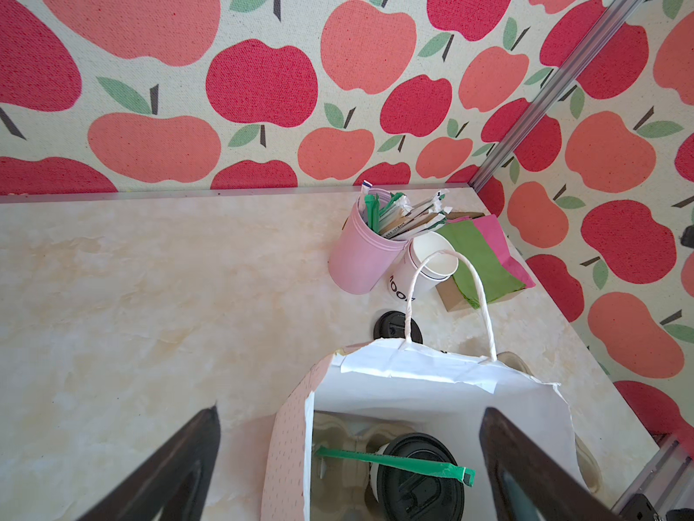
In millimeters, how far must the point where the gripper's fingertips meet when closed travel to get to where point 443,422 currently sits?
349

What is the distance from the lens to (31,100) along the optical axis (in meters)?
0.381

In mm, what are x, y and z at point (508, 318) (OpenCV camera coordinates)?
(364, 122, 658)

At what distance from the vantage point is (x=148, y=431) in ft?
1.158

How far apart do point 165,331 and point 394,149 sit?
0.594 meters

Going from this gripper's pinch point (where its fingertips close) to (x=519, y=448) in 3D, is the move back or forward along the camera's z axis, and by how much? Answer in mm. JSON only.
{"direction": "back", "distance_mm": 21}

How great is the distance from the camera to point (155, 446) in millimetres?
348

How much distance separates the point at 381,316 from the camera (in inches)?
21.59

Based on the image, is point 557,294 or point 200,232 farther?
point 557,294

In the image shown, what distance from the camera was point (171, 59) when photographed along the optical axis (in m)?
0.405

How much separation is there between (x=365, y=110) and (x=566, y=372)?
0.677 metres

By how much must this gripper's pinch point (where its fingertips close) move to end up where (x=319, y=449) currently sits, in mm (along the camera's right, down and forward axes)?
(-35, 177, 283)

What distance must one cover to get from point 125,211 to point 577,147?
3.254 feet

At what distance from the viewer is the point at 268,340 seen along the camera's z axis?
1.498 ft

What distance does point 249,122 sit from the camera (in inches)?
20.50

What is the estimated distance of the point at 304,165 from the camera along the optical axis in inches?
25.37

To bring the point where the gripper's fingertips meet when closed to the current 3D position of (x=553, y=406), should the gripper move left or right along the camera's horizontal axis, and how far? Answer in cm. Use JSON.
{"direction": "right", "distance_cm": 17.6}

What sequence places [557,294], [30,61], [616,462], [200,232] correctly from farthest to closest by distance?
[557,294] → [616,462] → [200,232] → [30,61]

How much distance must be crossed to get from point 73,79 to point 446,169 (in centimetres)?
81.6

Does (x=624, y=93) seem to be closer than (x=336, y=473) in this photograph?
No

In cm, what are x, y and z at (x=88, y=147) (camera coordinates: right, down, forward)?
(-40.1, -16.4, 45.1)

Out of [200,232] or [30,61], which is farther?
[200,232]

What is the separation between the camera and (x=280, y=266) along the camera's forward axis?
533mm

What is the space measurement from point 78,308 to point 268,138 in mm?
387

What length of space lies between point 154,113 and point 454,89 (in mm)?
594

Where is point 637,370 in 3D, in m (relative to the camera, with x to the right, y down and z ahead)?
(0.674, 0.238, 0.674)

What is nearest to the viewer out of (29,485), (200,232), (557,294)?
(29,485)
